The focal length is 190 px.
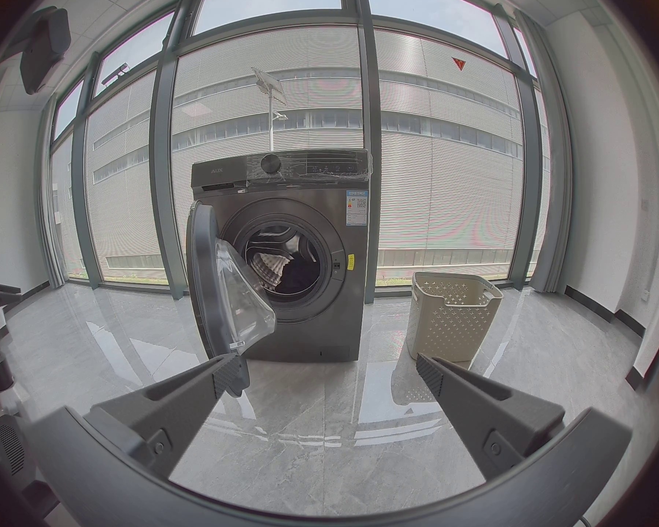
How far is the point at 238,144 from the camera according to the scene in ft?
3.42

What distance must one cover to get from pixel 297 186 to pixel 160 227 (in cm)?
121.0

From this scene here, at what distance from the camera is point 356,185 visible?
54.1 centimetres

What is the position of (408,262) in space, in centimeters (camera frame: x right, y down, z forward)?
(56.5, -0.9, 130.4)

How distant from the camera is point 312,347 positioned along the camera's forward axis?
74.5 cm

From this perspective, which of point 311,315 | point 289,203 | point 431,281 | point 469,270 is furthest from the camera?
point 469,270

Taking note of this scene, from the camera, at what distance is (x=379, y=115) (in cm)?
87.9

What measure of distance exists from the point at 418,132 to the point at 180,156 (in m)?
1.64

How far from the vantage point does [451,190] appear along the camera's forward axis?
112.3 cm

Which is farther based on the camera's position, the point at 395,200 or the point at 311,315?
the point at 395,200

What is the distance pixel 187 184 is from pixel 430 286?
1691mm

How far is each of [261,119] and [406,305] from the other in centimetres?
155.4

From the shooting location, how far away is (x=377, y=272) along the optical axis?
1.32 metres

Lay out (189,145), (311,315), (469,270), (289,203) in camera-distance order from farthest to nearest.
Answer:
(469,270)
(189,145)
(311,315)
(289,203)

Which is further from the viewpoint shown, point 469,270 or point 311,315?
point 469,270

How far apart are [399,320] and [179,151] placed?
188.9 centimetres

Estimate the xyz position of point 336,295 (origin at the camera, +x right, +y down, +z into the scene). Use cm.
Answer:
(2.6, 11.3, 66.6)

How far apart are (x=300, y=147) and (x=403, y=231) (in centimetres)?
85.6

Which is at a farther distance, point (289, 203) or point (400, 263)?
point (400, 263)

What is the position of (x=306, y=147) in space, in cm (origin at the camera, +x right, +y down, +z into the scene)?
(-14.1, -72.9, 107.1)

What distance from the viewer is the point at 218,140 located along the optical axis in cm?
102.5

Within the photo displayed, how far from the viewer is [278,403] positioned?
1.938 ft

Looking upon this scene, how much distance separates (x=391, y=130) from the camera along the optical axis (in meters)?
0.97
